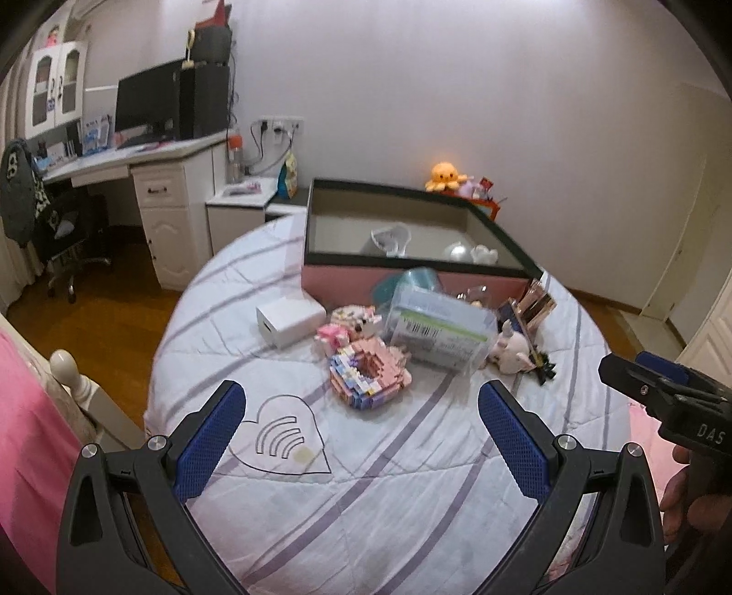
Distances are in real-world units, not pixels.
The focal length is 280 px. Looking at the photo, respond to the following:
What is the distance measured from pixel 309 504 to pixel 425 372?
0.141 m

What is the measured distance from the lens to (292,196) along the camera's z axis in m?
1.315

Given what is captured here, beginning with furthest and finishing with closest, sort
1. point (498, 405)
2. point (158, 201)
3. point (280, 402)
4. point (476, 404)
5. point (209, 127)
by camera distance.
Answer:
point (209, 127) > point (158, 201) > point (476, 404) > point (280, 402) > point (498, 405)

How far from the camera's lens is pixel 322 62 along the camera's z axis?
1002 millimetres

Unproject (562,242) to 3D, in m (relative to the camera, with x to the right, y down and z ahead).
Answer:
(1.405, -0.408, 1.558)

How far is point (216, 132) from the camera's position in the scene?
1.067 metres

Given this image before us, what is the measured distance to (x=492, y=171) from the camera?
4.363 ft

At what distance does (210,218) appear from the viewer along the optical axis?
1.153 m

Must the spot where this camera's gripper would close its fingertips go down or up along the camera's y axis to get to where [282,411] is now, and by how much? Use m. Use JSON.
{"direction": "down", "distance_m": 0.042}

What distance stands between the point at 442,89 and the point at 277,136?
2.867ft

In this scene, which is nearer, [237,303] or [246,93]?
[237,303]

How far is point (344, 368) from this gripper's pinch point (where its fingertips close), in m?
0.070

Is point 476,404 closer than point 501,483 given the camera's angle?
No

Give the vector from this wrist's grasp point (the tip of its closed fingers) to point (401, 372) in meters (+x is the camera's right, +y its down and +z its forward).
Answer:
(0.031, 0.018, 0.070)

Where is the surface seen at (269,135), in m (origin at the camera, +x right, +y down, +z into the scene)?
(-0.466, -0.861, 1.236)

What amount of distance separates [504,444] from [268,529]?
0.136 m

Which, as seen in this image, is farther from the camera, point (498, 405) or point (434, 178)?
point (434, 178)

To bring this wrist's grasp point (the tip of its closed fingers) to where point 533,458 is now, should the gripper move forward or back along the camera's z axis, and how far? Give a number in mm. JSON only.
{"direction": "back", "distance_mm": 70}

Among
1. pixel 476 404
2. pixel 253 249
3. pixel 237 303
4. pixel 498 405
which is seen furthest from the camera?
pixel 253 249

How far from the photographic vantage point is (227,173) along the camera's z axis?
1239 mm

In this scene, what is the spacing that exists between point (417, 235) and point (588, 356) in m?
0.307

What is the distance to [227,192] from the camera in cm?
117.5

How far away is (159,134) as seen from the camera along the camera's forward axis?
1.011m

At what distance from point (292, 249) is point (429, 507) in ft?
1.027

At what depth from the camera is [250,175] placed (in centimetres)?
136.9

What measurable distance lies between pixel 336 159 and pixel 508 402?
1486mm

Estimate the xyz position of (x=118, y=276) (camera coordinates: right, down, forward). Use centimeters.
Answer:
(-145.2, -14.8, 123.5)
